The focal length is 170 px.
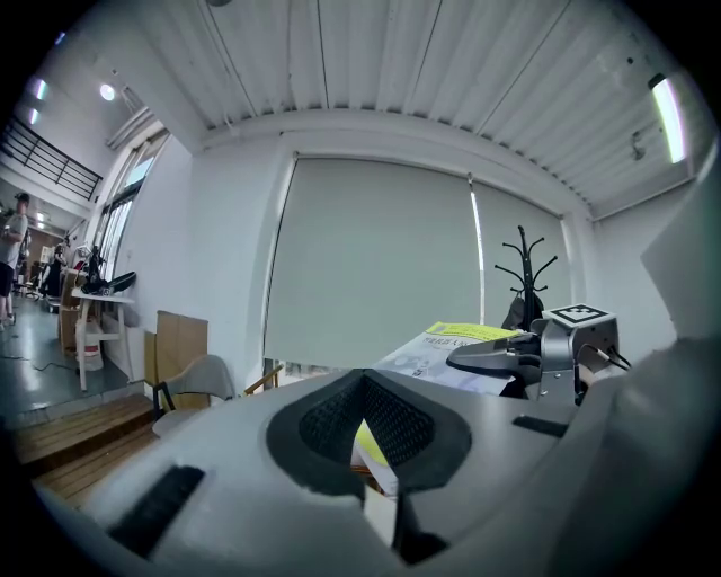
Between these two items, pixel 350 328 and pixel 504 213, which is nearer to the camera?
pixel 350 328

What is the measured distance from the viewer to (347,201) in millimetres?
1283

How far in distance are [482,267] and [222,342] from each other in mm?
2098

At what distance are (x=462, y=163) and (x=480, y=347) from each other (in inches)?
73.35

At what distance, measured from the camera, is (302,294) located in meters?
1.207

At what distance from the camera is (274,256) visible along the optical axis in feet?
4.019

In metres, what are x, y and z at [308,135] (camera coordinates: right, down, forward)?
(-0.469, -1.348, 1.156)

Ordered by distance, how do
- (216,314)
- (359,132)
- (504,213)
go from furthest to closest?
(504,213), (359,132), (216,314)

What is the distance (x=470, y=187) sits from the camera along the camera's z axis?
4.417ft

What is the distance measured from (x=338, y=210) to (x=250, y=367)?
135.1 cm

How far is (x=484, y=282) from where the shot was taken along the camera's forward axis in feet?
4.120

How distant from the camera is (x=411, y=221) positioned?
4.206 feet

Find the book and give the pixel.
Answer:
[445,344]

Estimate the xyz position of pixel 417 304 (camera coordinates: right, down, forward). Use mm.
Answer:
(414, 118, 1222)

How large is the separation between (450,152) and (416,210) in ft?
2.350

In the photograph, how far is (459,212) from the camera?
130.9cm

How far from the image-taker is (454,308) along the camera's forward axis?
122.8cm
